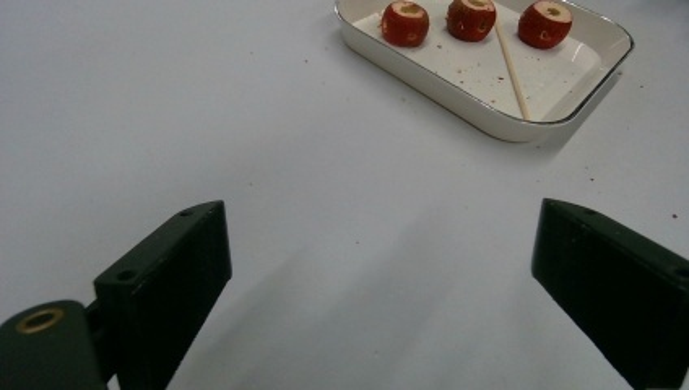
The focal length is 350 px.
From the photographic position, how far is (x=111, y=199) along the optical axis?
0.138 meters

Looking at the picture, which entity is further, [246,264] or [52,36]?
[52,36]

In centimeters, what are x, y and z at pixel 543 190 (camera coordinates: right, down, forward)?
(9.1, -0.2, 16.2)

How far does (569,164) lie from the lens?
0.569 ft

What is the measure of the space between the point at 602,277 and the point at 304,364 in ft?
0.274

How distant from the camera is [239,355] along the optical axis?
10.9cm

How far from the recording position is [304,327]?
0.116 metres

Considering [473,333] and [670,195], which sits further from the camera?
[670,195]

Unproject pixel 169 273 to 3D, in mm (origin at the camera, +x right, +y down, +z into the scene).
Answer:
(-33, 15, 67)

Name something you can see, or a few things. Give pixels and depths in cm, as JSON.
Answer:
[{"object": "fruits", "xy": [405, 23], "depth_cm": 20.5}, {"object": "tray", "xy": [494, 121], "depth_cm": 16.7}, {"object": "skewer", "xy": [512, 69], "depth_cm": 21.2}]

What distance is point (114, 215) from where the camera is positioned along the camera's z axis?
134mm

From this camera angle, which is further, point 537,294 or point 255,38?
point 255,38

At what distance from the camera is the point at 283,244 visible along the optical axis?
0.438 feet

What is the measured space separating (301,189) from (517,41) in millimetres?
189

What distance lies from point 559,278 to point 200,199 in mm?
125

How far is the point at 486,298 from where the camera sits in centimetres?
12.8

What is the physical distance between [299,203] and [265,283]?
0.118 feet

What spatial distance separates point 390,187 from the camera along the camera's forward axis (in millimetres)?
154
